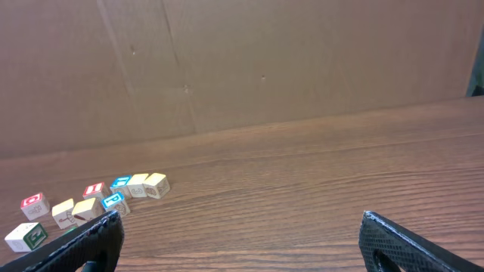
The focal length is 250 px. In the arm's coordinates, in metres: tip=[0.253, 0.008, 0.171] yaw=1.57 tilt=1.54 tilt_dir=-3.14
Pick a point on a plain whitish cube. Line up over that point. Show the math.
Plain whitish cube: at (156, 185)
Spot straight below the gripper: below the image
Gap right in the image ≈ -0.169 m
Gap up in the image ≈ 0.263 m
Image right, in the arm's axes = (cos(yaw), sin(yaw)) = (cos(1.57), sin(1.57)) = (0.001, 1.000)
Image up, in the arm's axes = (-sin(yaw), cos(yaw)) = (-1.000, 0.001)
Move = gap right · image right + gap up · image up = -0.169 · (0.001, 1.000) + 0.263 · (-1.000, 0.001) = (-0.263, -0.169) m
New position = tip + move = (0.253, 0.008) + (-0.263, -0.169) = (-0.010, -0.161) m
Distance to move = √((-0.263)² + (-0.169)²) = 0.313 m
Lined up already (within 0.02 m)? 0.313 ≥ 0.02, so no
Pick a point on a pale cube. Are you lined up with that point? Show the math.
Pale cube: at (63, 208)
Spot straight below the gripper: below the image
Gap right in the image ≈ -0.315 m
Gap up in the image ≈ 0.228 m
Image right, in the arm's axes = (cos(yaw), sin(yaw)) = (cos(1.57), sin(1.57)) = (0.001, 1.000)
Image up, in the arm's axes = (-sin(yaw), cos(yaw)) = (-1.000, 0.001)
Move = gap right · image right + gap up · image up = -0.315 · (0.001, 1.000) + 0.228 · (-1.000, 0.001) = (-0.228, -0.315) m
New position = tip + move = (0.253, 0.008) + (-0.228, -0.315) = (0.025, -0.307) m
Distance to move = √((-0.228)² + (-0.315)²) = 0.389 m
Lined up (within 0.02 m)? 0.389 ≥ 0.02, so no
